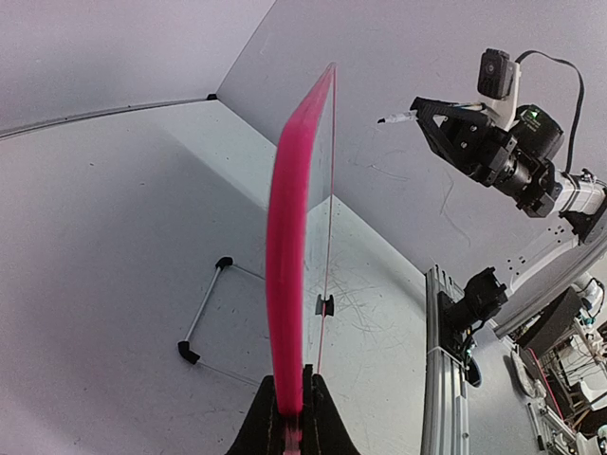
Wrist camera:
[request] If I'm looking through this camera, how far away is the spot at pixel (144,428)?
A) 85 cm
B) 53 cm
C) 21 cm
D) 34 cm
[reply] C
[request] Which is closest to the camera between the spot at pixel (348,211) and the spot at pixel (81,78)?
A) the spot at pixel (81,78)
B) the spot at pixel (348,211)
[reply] A
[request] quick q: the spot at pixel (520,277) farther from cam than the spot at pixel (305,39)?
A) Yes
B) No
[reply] B
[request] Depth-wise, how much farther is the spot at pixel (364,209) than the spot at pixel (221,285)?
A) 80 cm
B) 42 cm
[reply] B
